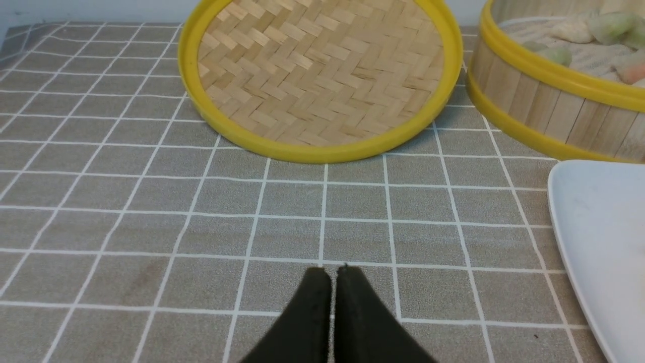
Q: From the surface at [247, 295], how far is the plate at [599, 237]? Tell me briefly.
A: 233 mm or so.
